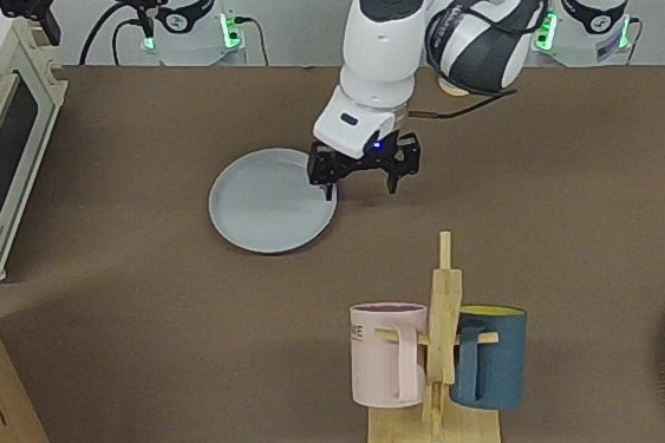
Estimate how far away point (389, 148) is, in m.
0.919
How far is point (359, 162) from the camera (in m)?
0.948
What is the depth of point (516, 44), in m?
0.807
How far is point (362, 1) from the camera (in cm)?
75.7
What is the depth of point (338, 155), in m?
0.943
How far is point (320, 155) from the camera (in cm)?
93.2
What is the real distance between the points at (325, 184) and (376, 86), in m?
0.212
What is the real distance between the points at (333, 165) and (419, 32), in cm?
26.3
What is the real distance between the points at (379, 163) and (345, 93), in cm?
14.3
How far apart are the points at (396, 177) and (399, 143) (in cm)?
6.2
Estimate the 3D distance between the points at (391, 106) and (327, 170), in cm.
18.4
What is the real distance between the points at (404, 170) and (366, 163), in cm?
6.6
